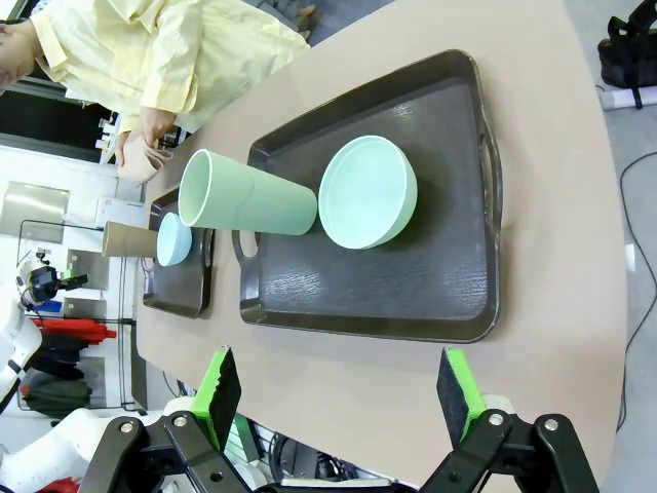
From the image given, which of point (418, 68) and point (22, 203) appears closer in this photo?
point (418, 68)

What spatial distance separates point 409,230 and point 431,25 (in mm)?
256

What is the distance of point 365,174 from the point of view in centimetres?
39.4

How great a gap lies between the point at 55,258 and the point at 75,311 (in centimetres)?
62.0

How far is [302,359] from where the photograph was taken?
48.2 cm

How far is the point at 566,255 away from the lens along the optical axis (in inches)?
10.53

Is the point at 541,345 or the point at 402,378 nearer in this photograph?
the point at 541,345

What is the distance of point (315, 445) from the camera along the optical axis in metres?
0.447

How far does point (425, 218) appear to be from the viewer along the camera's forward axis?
1.207ft

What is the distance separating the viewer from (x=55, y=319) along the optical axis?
3134mm

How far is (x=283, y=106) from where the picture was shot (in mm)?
579

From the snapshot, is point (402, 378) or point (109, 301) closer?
point (402, 378)

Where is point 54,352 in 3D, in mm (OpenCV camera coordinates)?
(-2904, 1048, 3102)

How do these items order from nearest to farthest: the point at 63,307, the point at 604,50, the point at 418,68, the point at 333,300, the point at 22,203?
the point at 418,68 → the point at 333,300 → the point at 604,50 → the point at 22,203 → the point at 63,307

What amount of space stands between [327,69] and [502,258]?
1.234ft

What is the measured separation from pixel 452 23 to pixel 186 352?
76.8 cm

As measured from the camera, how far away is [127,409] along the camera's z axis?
3724mm

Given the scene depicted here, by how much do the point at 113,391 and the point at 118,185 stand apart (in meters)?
2.399

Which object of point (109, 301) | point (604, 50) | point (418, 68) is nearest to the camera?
point (418, 68)

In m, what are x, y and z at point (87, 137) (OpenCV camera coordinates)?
(-2.688, -1.295, 3.411)

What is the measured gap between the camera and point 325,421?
0.439 m

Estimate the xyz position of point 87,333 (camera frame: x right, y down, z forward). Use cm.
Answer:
(-261.1, 86.0, 339.1)

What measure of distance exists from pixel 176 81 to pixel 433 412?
29.91 inches
